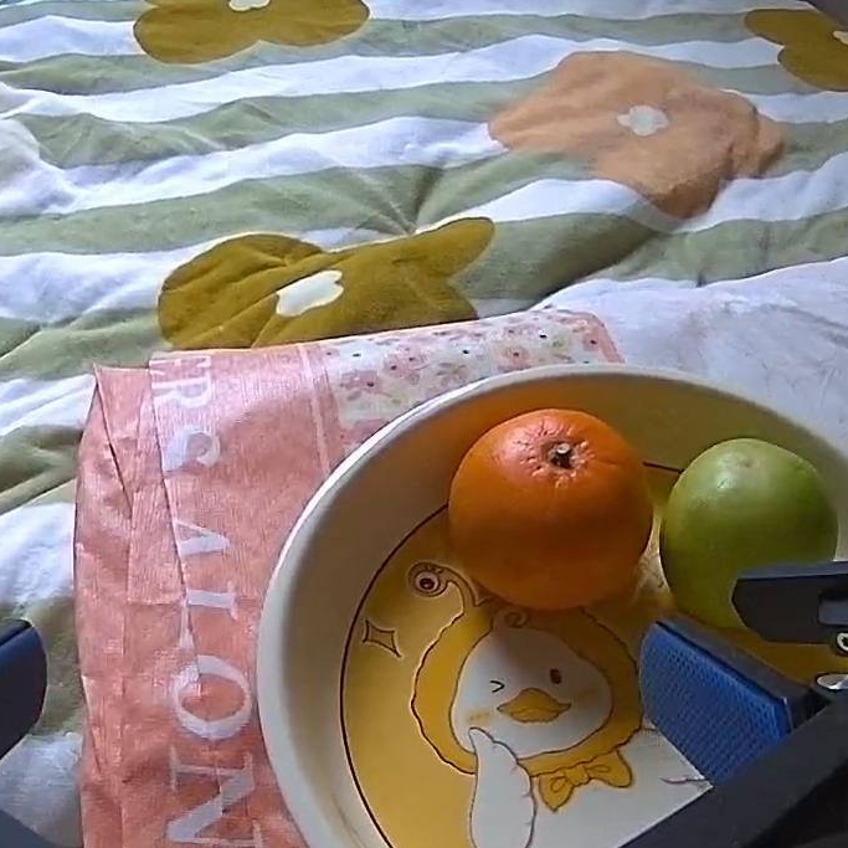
Operator: If the robot picked up the white cloth seen at (826, 342), which horizontal direction would it need to carry it to reach the orange seen at (549, 498)?
1. right 2. left
Robot: 2
Operator: Is the orange seen at (549, 498) over 11 cm wide?
1. No 2. Yes
Robot: 1
Operator: If someone dragged the bowl seen at (405, 779) to the white cloth seen at (826, 342), would that drag bring the object closer to the camera or farther from it?
1. farther 2. closer
Robot: 1
Operator: In terms of the image's left and right, which way does the orange seen at (549, 498) go to reach the bowl seen at (405, 779)?
1. left 2. right
Robot: 1
Operator: For the bowl seen at (405, 779) to reach the white cloth seen at (826, 342), which vertical direction in the image does it need to move?
1. down 2. up
Robot: 2
Operator: To reach the orange seen at (549, 498) in this image, which way should the bowl seen at (405, 779) go vertically?
1. down 2. up
Robot: 2
